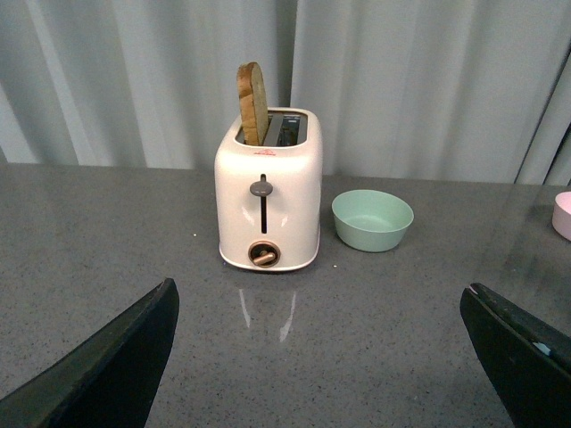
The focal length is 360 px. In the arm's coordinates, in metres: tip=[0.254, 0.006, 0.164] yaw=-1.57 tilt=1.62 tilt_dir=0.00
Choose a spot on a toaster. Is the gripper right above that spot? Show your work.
Toaster: pixel (268, 183)
Where the gripper would land: below the image
Offset right in the image ≈ -0.023 m
Offset up in the image ≈ 0.272 m
Image right, in the arm's axes = (cos(yaw), sin(yaw)) = (cos(-1.57), sin(-1.57)) = (0.001, -1.000)
Image up, in the arm's axes = (-sin(yaw), cos(yaw)) = (1.000, 0.001)
Move = offset right × image right + offset up × image up = -0.023 × (0.001, -1.000) + 0.272 × (1.000, 0.001) = (0.272, 0.023) m
New position = tip + move = (0.254, 0.006) + (0.272, 0.023) = (0.526, 0.029) m
Distance to move = √(0.272² + 0.023²) = 0.273 m
Lined up (within 0.02 m)? 0.273 ≥ 0.02, so no
